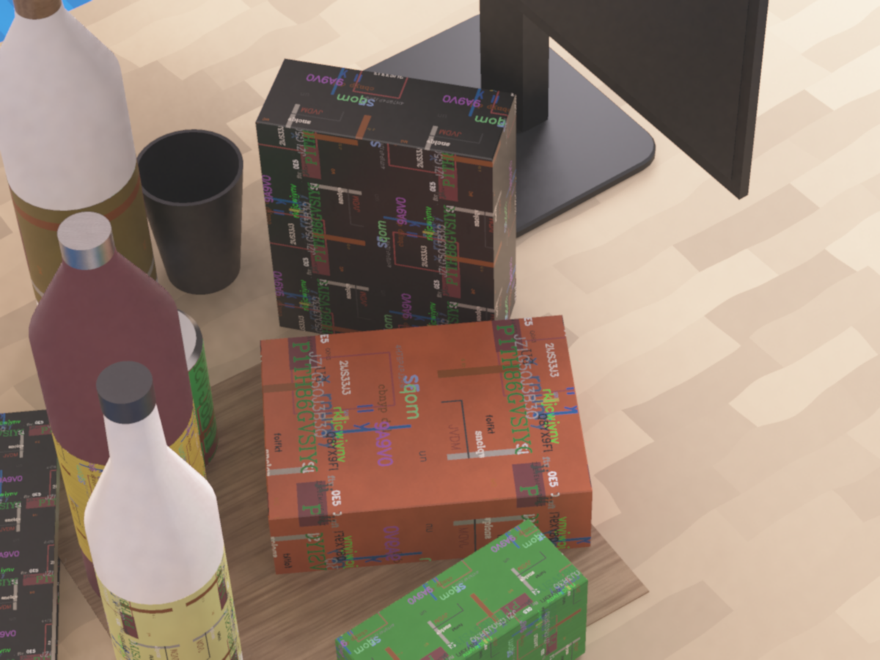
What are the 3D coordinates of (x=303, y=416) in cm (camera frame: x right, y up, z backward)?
(-9.0, -5.7, -148.4)

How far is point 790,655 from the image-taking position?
142.3 centimetres

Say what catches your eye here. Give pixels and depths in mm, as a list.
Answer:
- bottle (156, 536): 1244 mm
- box (421, 443): 1466 mm

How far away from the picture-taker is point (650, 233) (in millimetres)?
1675

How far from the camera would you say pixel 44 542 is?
1.467 meters

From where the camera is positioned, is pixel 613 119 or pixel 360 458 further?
pixel 613 119

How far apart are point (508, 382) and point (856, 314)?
283mm

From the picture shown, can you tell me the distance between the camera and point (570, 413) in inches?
58.23

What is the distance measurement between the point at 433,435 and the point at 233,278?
0.842ft

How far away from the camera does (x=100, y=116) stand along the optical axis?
4.739 ft

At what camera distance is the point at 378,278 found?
1554mm

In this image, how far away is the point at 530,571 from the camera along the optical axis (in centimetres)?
137.1

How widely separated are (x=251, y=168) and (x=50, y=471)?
337 mm

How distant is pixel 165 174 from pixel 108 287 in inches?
14.61

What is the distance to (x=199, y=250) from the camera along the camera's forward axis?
1602 mm

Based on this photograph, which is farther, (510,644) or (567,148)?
(567,148)

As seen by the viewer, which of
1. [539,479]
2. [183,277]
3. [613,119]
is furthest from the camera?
[613,119]

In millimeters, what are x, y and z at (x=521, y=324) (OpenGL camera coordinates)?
(56, 4, -1533)
